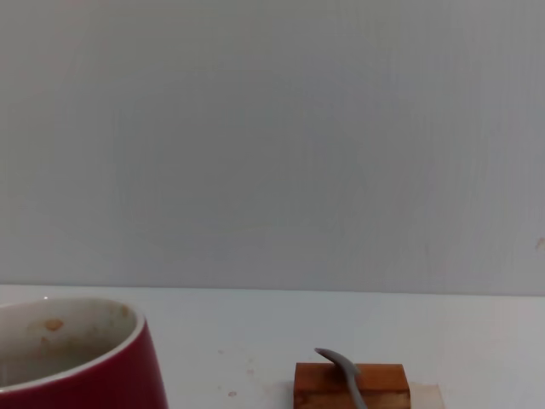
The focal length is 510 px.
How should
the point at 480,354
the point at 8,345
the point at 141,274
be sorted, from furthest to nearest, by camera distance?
the point at 141,274
the point at 480,354
the point at 8,345

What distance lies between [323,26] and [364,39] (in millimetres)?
33

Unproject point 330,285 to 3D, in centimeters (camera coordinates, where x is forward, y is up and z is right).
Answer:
(45.2, -7.0, 4.6)

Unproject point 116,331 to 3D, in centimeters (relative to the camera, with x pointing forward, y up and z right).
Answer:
(20.6, -5.0, -6.4)

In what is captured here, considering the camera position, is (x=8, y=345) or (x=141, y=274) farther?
(x=141, y=274)

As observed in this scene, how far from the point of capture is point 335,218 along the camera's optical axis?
0.436 meters

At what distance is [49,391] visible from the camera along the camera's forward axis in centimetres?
14.6

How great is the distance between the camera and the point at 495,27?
38.1cm

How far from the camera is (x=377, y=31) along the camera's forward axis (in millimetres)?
391

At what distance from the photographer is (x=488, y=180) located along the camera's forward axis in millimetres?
413

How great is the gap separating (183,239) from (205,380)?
166 mm

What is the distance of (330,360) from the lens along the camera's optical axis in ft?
1.099

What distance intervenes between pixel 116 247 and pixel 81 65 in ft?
0.526

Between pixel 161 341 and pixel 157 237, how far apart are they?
0.118m

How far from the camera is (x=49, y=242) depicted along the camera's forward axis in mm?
480

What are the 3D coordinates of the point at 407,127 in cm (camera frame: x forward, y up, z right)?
(40.8, 6.2, 10.2)

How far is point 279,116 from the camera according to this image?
1.371 ft

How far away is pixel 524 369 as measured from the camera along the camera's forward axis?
32.2cm

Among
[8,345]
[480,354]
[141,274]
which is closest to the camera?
[8,345]

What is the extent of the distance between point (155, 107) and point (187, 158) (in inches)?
1.91

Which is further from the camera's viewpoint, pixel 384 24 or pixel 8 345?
pixel 384 24

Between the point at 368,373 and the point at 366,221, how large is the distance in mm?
172
